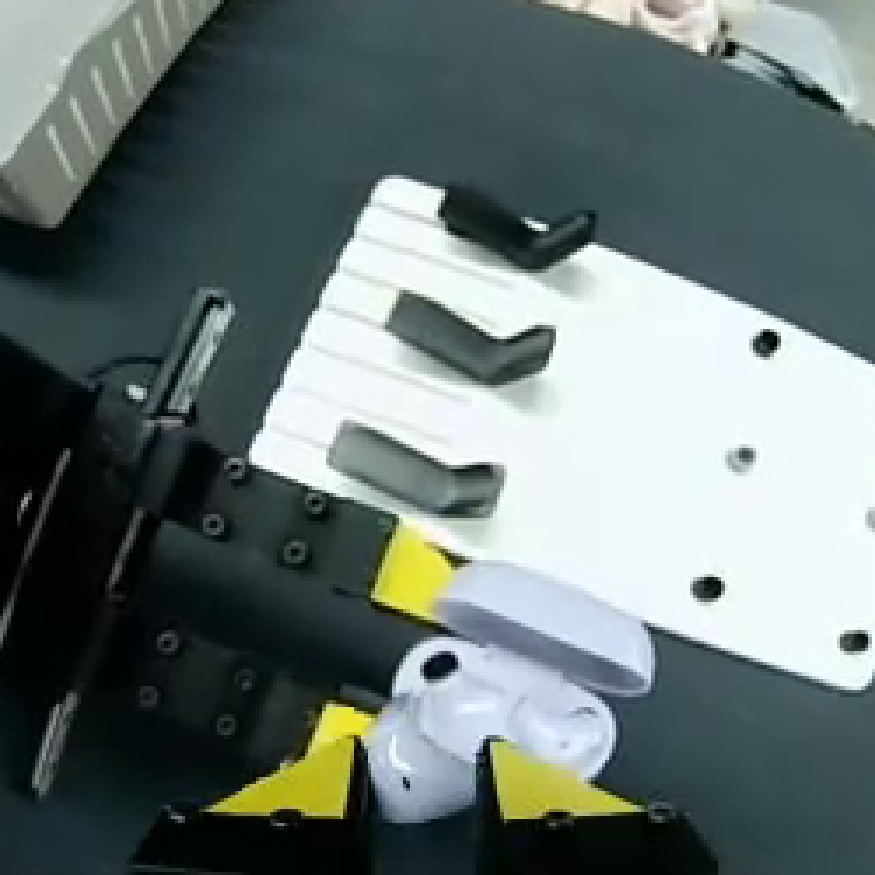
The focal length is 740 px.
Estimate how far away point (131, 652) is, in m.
0.16
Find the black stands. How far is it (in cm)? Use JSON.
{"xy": [467, 330], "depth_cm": 29.8}
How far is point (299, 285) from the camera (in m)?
0.34
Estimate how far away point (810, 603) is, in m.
0.30
